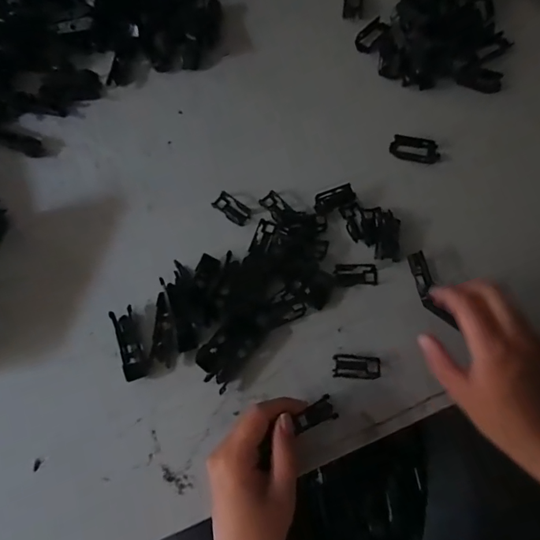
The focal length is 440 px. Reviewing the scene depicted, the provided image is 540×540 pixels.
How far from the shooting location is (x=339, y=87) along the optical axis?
0.49m

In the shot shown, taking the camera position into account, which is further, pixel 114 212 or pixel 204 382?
pixel 114 212

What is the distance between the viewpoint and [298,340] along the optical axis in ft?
1.32

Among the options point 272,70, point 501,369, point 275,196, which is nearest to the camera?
point 501,369

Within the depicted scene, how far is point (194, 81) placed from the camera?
1.678ft

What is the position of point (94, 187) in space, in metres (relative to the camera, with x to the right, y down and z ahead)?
(-0.185, -0.087, 0.470)

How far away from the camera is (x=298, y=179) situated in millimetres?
475

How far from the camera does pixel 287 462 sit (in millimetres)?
322

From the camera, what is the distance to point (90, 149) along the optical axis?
487 mm

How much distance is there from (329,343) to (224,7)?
1.389ft

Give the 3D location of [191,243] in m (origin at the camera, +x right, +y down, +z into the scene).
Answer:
(-0.077, -0.026, 0.439)

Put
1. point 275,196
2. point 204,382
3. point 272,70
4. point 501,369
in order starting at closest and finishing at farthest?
point 501,369 < point 204,382 < point 275,196 < point 272,70

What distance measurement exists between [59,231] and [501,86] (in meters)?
0.49

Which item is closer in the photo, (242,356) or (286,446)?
(286,446)

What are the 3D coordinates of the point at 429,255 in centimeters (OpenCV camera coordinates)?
(15.0, -1.4, 41.6)

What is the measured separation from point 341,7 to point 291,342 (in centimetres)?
41.1

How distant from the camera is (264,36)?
0.52m

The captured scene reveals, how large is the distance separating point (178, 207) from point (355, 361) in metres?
0.23

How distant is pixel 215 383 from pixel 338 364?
110 millimetres

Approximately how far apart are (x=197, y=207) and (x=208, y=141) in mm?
81

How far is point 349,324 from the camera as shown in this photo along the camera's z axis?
406 mm

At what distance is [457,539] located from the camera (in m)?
0.47
